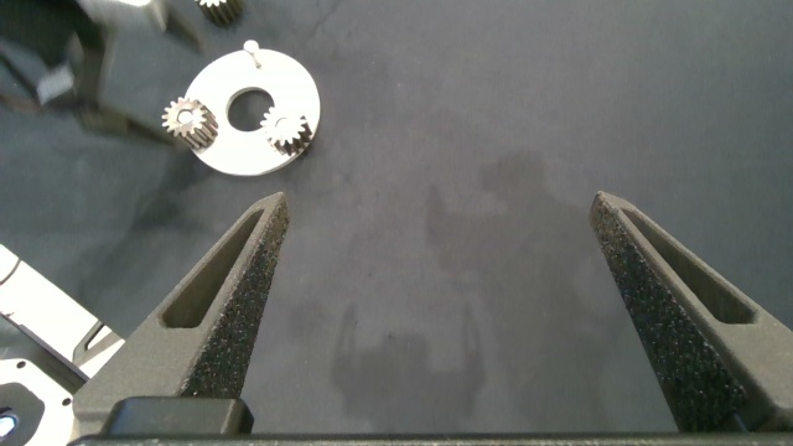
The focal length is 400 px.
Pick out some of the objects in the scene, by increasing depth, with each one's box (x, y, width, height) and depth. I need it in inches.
1. metal gear: [162, 98, 56, 51], 14.7 in
2. metal gear: [260, 108, 52, 48], 15.0 in

